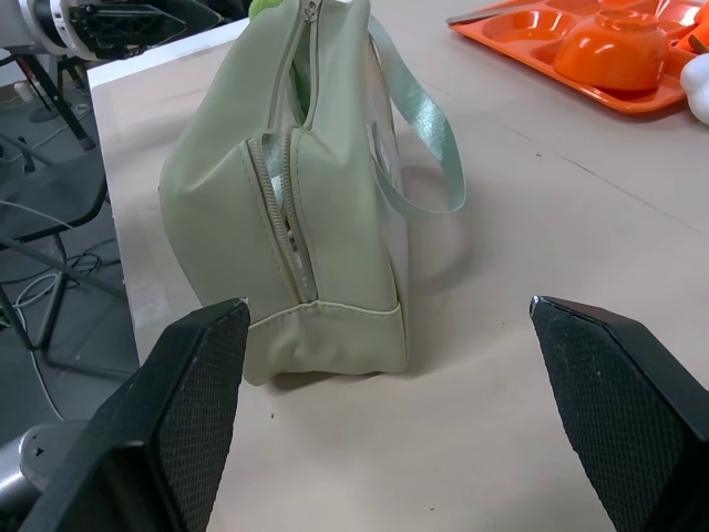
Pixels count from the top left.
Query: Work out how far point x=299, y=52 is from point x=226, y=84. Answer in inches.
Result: 1.5 in.
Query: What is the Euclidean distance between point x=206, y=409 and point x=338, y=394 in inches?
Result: 6.1 in.
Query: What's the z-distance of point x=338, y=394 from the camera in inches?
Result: 8.7 in.
